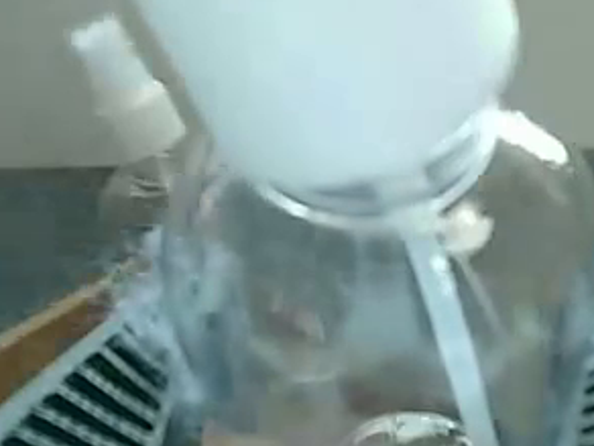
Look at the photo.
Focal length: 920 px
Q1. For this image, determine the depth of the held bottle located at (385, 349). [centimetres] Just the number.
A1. 10.0

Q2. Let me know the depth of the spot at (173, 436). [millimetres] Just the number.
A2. 109

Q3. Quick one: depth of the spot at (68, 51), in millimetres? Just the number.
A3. 441

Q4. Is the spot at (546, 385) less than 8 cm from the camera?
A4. no

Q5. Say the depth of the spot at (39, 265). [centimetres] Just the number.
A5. 42.2

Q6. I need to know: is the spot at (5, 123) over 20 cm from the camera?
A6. yes

